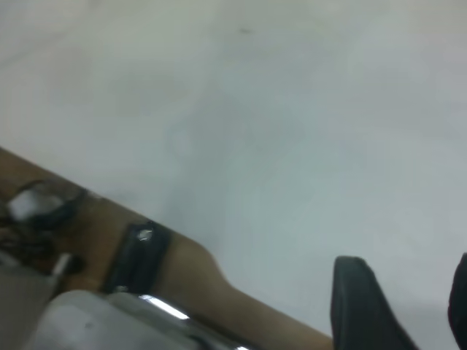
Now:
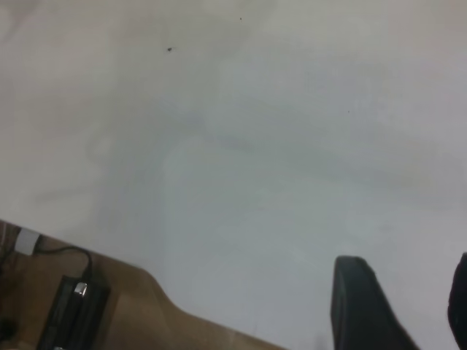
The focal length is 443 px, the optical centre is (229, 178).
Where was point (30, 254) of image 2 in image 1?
[100, 197]
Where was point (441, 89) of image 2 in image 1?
out of view
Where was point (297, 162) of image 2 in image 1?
[361, 159]
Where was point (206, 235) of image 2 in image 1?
[262, 223]
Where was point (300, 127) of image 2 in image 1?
[368, 123]
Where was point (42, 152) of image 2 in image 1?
[118, 125]
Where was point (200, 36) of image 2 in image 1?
[275, 18]
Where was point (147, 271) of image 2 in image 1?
[205, 250]
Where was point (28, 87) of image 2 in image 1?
[108, 61]
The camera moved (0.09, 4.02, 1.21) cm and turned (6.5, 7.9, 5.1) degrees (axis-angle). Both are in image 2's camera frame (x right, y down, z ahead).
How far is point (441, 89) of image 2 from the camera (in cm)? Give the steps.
Same point in image 1: out of view, so can't triangulate
Depth by eye ≈ 46.2 cm
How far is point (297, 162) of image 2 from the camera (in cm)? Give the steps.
Same point in image 1: (361, 159)
Lens distortion: small
Without the rotation = (361, 159) rotated by (-6.5, -7.9, -5.1) degrees = (297, 200)
Parallax in y = 200 − 162 = 38 px
Pixels from centre = 200 − 178 = 22 px
Depth = (focal length × move down − pixels from centre × move ahead) / parallax = (443 × 4.02 − 22 × 1.21) / 38 = (1780.86 − 26.62) / 38 = 1754.24 / 38 = 46.2 cm
